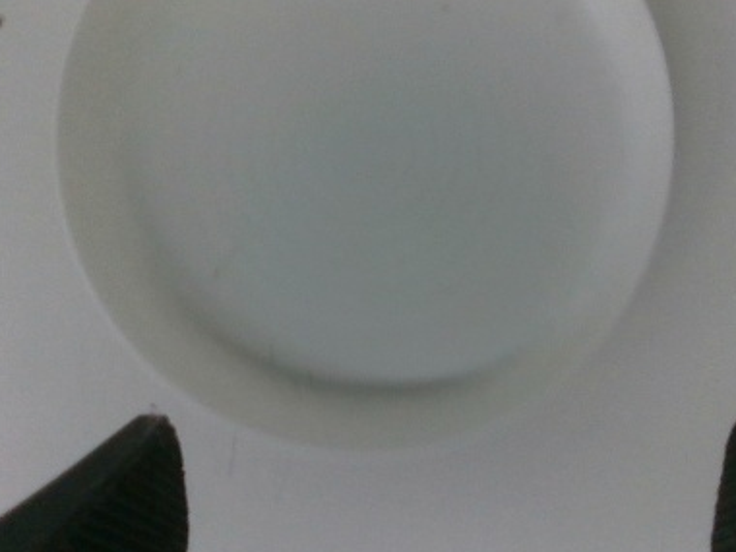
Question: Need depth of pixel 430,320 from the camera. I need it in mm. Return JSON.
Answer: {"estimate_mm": 279}

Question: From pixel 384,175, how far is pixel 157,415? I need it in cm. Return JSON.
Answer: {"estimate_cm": 10.7}

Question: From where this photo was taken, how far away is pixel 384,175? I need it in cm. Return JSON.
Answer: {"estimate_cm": 28.0}

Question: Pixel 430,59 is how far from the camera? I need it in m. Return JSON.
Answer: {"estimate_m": 0.276}

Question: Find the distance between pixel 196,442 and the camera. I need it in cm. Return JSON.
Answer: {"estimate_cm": 28.7}

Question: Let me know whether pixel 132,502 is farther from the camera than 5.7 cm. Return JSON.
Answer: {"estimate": true}

